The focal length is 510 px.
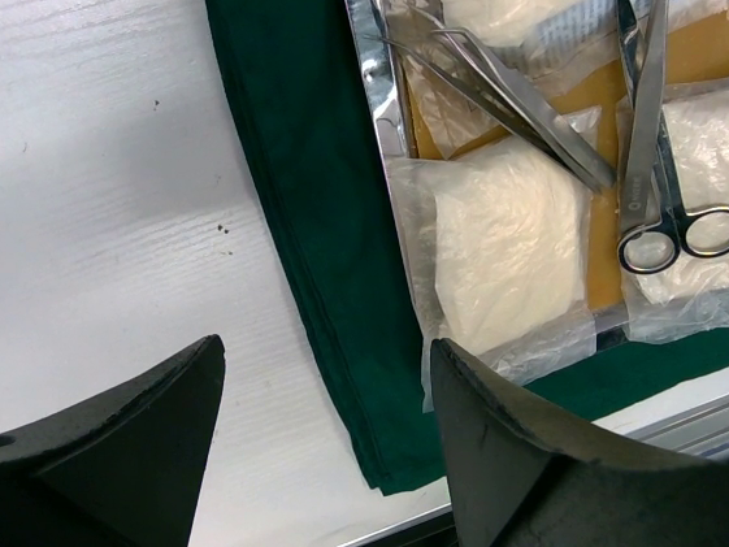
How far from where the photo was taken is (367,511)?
0.314 metres

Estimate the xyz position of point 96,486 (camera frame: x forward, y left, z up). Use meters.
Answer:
(0.073, 0.040, -0.032)

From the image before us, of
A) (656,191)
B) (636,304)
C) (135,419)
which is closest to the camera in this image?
(135,419)

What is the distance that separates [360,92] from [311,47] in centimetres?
2.3

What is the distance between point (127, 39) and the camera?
0.162 meters

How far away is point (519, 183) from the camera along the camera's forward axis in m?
0.204

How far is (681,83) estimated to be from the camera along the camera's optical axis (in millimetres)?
217

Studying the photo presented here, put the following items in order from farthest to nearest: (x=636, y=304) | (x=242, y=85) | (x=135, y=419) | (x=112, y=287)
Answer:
(x=636, y=304)
(x=112, y=287)
(x=242, y=85)
(x=135, y=419)

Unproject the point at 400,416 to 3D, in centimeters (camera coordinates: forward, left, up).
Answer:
(26.3, -1.9, -7.4)

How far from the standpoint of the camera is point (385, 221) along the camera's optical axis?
21.1 cm

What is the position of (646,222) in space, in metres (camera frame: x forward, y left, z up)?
(0.237, -0.129, 0.023)

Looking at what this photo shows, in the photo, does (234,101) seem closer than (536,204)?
Yes

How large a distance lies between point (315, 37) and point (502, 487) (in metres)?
0.145

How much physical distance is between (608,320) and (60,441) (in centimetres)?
25.9

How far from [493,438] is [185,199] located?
14.8cm

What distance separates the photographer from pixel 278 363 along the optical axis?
23.9 cm

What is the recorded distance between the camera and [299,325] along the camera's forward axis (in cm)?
23.2

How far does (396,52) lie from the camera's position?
0.173 m

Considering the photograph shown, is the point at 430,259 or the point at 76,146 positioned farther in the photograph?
the point at 430,259

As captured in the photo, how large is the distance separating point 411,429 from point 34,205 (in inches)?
7.87

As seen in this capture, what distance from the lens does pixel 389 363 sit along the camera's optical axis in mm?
245

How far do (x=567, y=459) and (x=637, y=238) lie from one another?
21.1cm

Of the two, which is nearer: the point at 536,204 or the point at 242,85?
the point at 242,85
